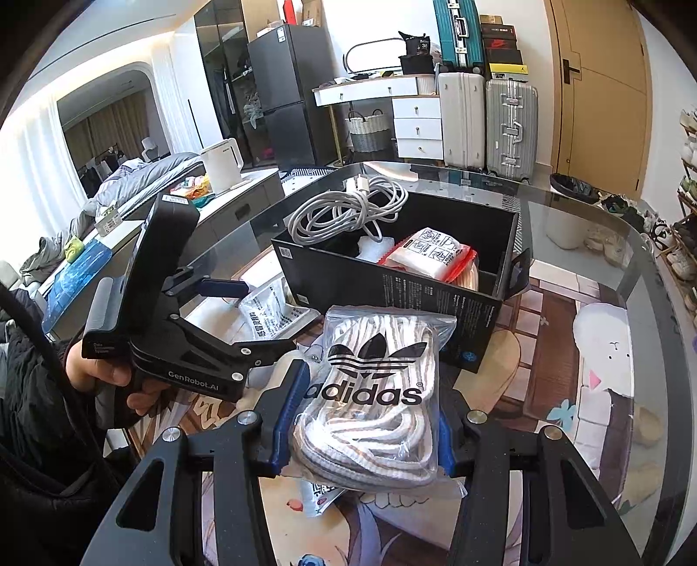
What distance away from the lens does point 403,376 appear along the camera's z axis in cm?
9.8

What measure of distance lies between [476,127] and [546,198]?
1.39m

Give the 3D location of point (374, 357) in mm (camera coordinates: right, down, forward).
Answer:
(5, 23, 110)

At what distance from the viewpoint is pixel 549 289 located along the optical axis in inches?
8.85

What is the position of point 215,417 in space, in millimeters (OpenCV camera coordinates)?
(-117, 93, 176)

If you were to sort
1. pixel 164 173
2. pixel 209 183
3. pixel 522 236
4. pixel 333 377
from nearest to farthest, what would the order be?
1. pixel 333 377
2. pixel 522 236
3. pixel 209 183
4. pixel 164 173

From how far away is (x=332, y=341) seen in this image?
127 millimetres

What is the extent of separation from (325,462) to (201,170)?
2.04 metres

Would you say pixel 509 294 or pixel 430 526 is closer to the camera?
pixel 430 526

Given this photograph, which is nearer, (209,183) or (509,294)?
(509,294)

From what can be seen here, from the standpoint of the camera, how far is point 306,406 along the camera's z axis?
9.3cm

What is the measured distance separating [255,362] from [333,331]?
8.1 centimetres

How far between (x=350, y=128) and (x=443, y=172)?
1.72 m

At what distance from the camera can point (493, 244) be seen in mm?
220

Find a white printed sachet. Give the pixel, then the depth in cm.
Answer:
[320,494], 12.4 cm

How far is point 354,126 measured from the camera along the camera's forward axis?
174.9cm

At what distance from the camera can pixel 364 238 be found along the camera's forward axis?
0.901ft

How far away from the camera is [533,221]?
35.0 cm
